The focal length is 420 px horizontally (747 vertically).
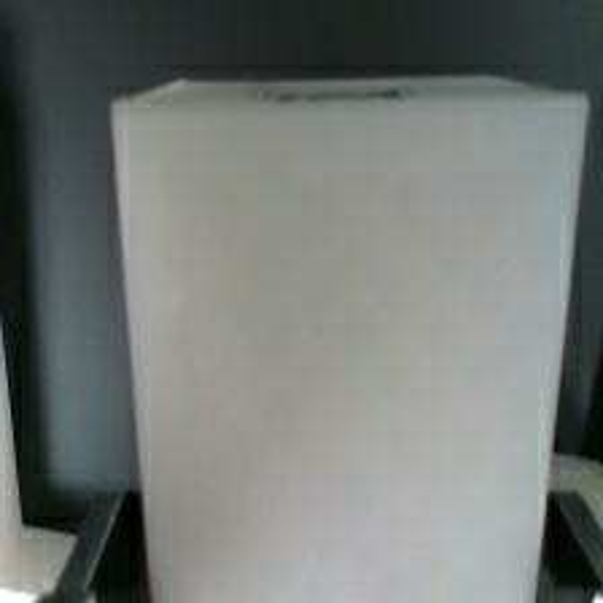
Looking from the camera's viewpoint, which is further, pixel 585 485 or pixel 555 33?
pixel 585 485

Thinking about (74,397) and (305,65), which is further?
(74,397)

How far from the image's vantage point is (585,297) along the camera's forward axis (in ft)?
0.740

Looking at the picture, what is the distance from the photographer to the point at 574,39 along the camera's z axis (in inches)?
7.80

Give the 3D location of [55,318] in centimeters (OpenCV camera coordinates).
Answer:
(-14.1, 0.7, 24.1)

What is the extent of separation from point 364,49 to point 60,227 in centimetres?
16.8

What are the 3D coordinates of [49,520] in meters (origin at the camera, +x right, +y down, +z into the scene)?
(-0.163, 0.080, 0.271)

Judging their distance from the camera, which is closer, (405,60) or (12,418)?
(405,60)

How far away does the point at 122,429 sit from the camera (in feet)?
0.836

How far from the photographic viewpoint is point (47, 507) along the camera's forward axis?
26.9 centimetres

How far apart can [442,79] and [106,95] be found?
166 mm

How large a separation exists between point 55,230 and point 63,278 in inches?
0.62

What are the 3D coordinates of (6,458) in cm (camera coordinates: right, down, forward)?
(-18.0, 5.5, 25.6)

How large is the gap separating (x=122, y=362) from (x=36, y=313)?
0.162ft

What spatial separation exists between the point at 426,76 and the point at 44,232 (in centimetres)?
20.4

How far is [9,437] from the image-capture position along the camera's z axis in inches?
10.05

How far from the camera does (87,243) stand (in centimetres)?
23.0

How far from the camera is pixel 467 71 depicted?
0.668 feet

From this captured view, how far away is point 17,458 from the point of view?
0.859 feet

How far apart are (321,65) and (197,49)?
2.37 inches

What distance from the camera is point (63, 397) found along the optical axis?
0.251m
